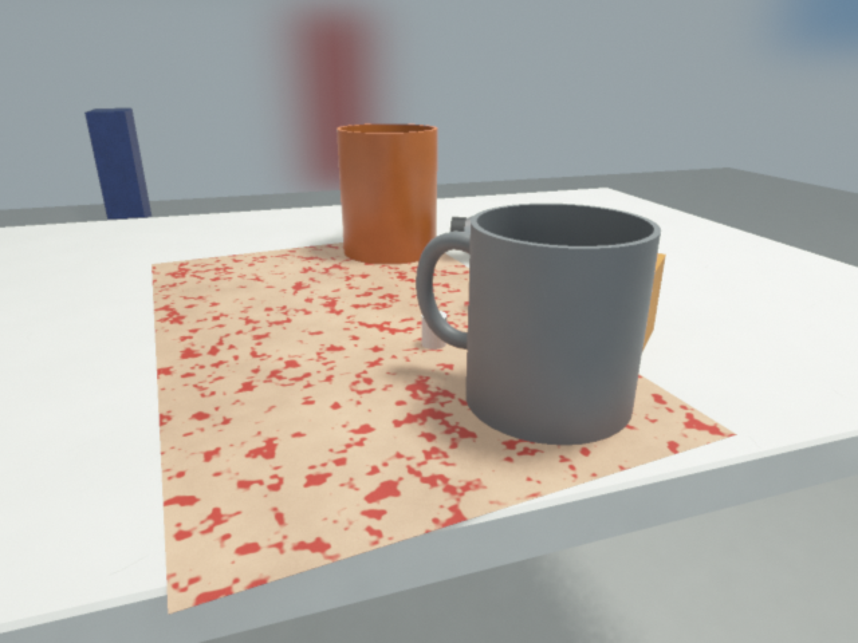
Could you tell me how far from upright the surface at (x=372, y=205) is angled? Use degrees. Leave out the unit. 0
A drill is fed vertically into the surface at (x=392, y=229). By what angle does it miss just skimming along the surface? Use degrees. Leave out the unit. 0
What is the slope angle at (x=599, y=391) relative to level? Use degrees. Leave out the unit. 90
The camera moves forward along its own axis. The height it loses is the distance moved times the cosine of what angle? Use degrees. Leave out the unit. 67
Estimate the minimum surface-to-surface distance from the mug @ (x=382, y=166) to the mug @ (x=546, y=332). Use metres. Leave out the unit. 0.194
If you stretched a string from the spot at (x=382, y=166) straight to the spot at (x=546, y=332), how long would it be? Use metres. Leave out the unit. 0.292
